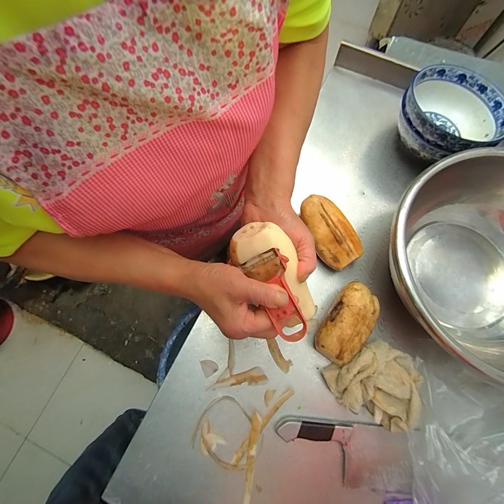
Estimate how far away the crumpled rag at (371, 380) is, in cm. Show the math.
Endpoints: (322, 377), (421, 377)
Physical span ≈ 16.3 cm
Span in pixels = 421 - 322 = 99 px
Focal length ≈ 260 px
Depth = focal length × physical span / span in pixels = 260 × 16.3 / 99 = 42.8 cm
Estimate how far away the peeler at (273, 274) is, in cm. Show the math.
Endpoints: (255, 256), (303, 337)
Physical span ≈ 10.7 cm
Span in pixels = √((303 - 255)² + (337 - 256)²) = 94 px
Depth = focal length × physical span / span in pixels = 260 × 10.7 / 94 = 29.6 cm
